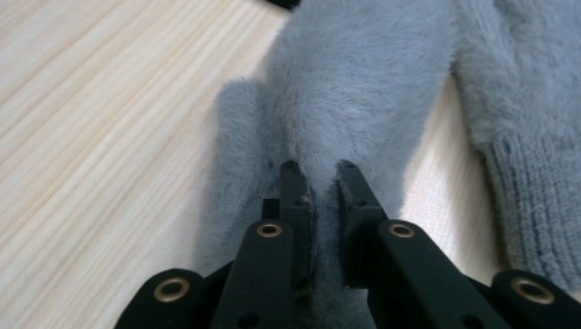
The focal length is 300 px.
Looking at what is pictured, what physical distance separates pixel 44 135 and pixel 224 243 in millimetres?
108

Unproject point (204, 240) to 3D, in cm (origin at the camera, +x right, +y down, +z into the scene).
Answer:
(-3.4, 3.1, 12.0)

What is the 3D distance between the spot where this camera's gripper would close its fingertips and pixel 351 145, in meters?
0.019

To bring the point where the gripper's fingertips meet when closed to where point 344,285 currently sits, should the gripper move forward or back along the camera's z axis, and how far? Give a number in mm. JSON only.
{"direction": "back", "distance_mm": 26}

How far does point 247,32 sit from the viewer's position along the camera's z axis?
0.547ft

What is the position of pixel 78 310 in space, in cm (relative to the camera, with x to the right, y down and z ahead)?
(-8.3, 5.8, 11.7)

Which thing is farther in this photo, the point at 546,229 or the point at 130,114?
the point at 130,114

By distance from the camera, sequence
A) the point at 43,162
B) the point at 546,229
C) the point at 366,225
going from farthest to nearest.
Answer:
the point at 43,162, the point at 546,229, the point at 366,225

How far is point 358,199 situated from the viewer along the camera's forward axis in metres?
0.082

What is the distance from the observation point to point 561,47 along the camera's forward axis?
135 mm

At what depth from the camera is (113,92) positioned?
0.150 m

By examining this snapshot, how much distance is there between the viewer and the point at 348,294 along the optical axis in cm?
8.6

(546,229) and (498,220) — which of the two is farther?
(498,220)

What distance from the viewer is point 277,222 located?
0.075 meters

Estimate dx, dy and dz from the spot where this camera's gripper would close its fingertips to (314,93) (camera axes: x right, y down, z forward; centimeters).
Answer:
(-0.1, -3.5, 0.7)

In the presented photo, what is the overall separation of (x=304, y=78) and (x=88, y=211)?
0.363 ft

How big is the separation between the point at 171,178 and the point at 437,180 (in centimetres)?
12.5

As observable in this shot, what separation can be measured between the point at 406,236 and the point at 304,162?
4.4 centimetres

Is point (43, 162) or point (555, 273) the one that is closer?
point (555, 273)

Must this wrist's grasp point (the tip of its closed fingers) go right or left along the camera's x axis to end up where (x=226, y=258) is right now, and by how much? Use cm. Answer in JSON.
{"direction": "left", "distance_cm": 3.3}

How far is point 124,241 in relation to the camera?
0.413 feet

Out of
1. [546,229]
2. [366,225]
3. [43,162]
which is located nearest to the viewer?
[366,225]

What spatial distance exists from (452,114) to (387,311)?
0.402 ft

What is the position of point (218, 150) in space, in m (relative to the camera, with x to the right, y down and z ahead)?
(-0.032, -0.006, 0.134)

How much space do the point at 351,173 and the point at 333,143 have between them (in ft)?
0.060

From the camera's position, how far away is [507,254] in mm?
131

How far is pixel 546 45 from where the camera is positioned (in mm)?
136
